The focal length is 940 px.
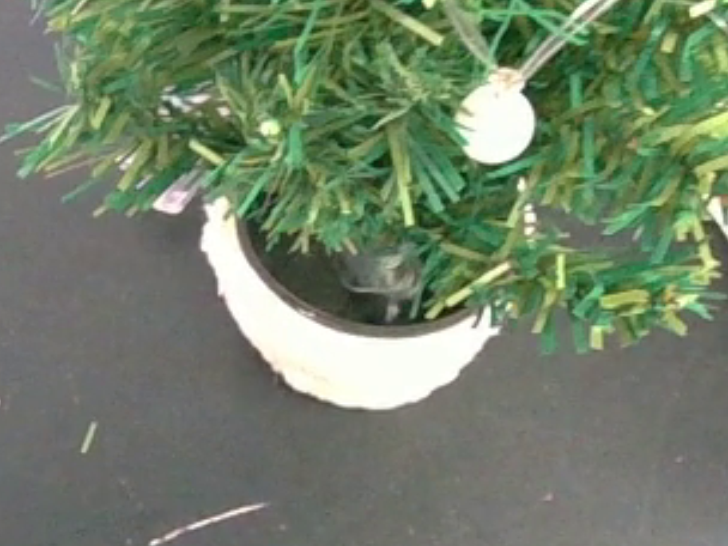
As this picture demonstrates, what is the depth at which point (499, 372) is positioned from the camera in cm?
36.4

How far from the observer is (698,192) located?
0.552ft

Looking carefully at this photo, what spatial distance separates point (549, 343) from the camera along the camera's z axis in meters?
0.359

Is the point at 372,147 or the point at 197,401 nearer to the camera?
the point at 372,147

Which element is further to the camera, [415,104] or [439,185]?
[439,185]

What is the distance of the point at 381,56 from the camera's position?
0.603 ft

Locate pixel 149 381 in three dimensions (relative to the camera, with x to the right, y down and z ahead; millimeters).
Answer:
(-80, 41, 347)

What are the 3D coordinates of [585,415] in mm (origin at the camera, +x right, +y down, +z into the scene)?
(83, 54, 357)

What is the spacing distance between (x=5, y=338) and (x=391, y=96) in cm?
22.6

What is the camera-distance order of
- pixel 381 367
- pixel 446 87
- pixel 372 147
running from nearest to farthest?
pixel 446 87, pixel 372 147, pixel 381 367

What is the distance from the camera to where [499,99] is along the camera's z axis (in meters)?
0.180

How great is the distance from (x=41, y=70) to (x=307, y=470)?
227mm

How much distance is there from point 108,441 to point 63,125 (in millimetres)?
156

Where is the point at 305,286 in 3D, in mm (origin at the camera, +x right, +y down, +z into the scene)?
(-20, 5, 322)

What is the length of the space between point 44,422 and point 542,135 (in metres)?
0.219

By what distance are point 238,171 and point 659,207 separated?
8.1 centimetres

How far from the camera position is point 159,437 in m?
0.336

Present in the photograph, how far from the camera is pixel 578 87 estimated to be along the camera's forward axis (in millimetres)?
191

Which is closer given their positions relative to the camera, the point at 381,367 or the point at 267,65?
the point at 267,65

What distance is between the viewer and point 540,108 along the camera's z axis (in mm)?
200

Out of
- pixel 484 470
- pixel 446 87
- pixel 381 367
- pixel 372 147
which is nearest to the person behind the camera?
pixel 446 87

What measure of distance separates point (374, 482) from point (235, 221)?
106 mm

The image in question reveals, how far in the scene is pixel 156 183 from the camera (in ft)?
0.758
